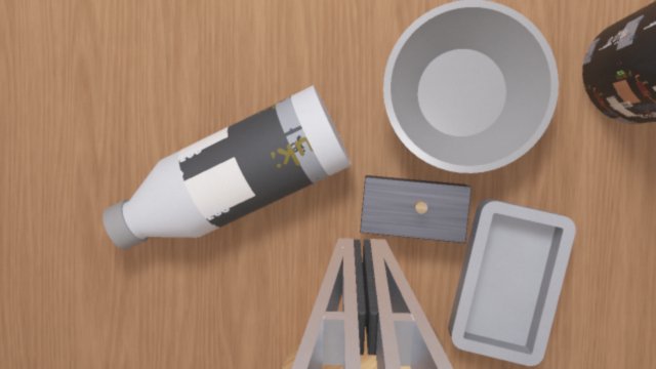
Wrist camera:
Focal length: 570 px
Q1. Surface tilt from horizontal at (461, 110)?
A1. About 0°.

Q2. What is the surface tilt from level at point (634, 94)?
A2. About 90°.

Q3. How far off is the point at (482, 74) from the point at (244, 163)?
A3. About 6.4 inches.

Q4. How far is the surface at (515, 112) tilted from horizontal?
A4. About 59°.

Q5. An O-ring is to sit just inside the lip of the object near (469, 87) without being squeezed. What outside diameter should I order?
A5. About 3.7 inches.

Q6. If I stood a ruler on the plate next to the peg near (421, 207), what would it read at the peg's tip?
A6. About 0.5 inches.

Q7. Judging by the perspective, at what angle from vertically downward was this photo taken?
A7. About 6°.

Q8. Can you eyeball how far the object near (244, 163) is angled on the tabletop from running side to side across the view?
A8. About 25°.

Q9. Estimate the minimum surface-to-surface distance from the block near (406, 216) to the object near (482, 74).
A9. About 0.5 inches.

